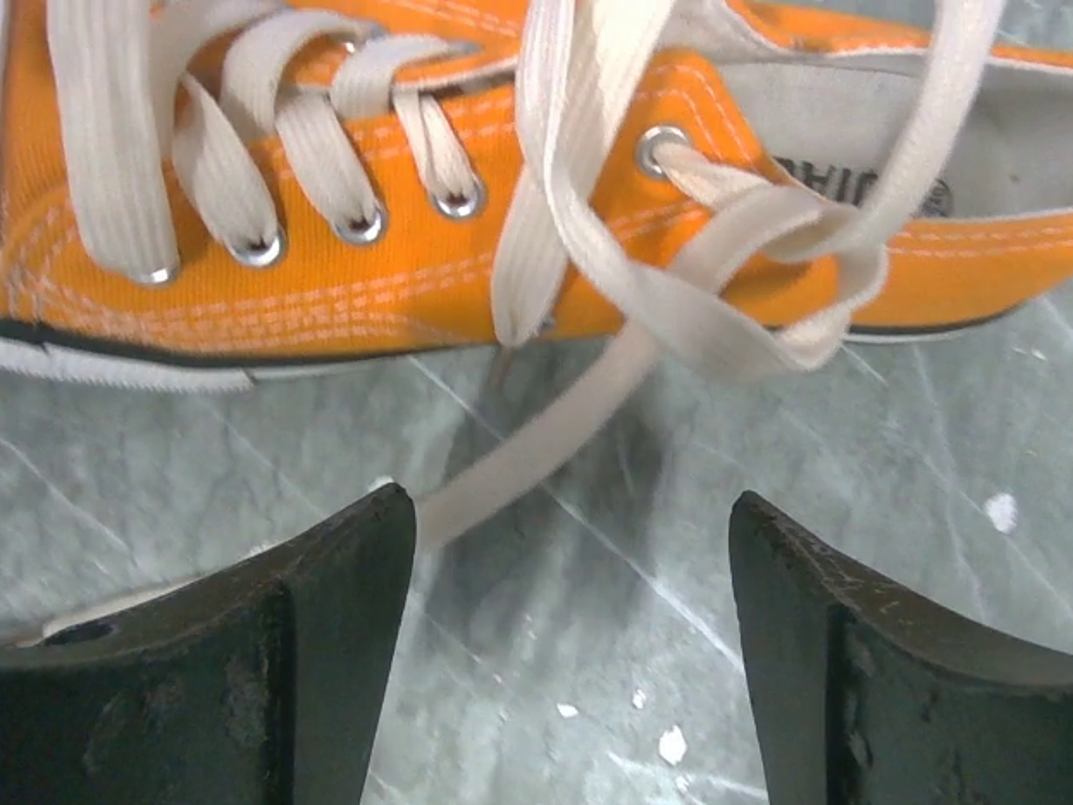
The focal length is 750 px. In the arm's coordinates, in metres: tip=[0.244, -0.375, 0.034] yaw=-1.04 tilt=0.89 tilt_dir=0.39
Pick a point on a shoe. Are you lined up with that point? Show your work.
Shoe: at (219, 193)
Going straight down, the gripper lands at: (555, 491)
Error right in the picture ~ -0.059 m
Error up in the picture ~ 0.052 m
Picture right, in the arm's axes = (cos(yaw), sin(yaw)) = (cos(-1.04), sin(-1.04)) = (0.506, -0.862)
Picture up, in the arm's axes = (-sin(yaw), cos(yaw)) = (0.862, 0.506)
Move = error right * picture right + error up * picture up = -0.059 * (0.506, -0.862) + 0.052 * (0.862, 0.506) = (0.015, 0.077) m
Goal = tip + move = (0.244, -0.375) + (0.015, 0.077) = (0.259, -0.298) m
Length of the move = sqrt(0.015**2 + 0.077**2) = 0.078 m
Lined up (within 0.02 m)? 0.078 >= 0.02, so no
